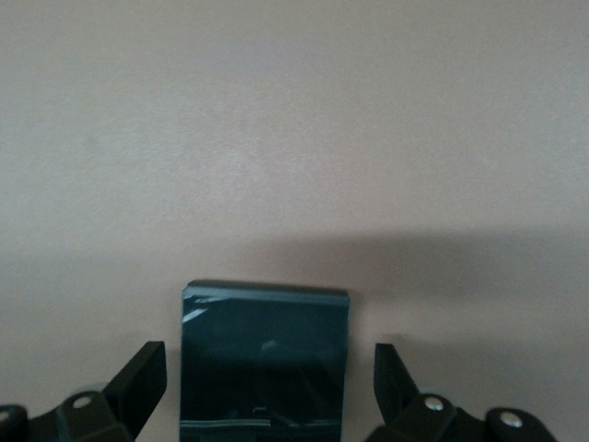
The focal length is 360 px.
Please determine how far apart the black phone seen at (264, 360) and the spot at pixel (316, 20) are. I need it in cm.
~15 cm
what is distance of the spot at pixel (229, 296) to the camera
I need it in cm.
~15 cm
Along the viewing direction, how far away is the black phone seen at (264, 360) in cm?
~15 cm
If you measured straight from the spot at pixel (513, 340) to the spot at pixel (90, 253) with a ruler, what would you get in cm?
~20 cm
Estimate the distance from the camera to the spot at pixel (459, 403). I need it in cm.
~16 cm
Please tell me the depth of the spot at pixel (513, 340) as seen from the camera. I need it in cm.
~16 cm
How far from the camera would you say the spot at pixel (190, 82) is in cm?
~16 cm
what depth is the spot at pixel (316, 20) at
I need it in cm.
~16 cm
